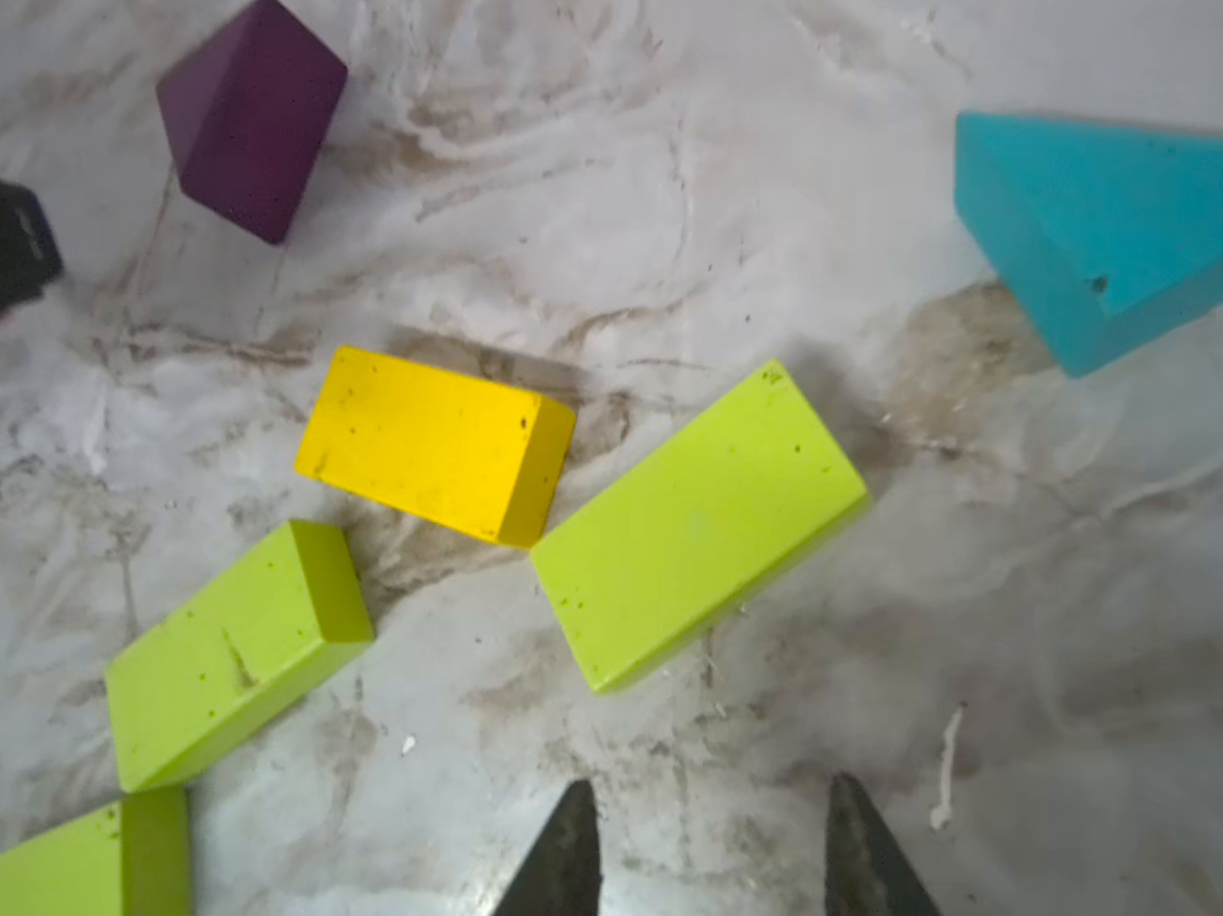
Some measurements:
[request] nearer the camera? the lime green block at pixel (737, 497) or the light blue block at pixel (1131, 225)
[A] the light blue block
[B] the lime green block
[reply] [A]
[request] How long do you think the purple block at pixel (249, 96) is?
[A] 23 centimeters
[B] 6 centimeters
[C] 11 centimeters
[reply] [B]
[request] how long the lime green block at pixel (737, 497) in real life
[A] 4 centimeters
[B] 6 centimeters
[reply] [B]
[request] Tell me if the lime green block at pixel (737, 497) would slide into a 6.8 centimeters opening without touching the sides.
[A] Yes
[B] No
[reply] [A]
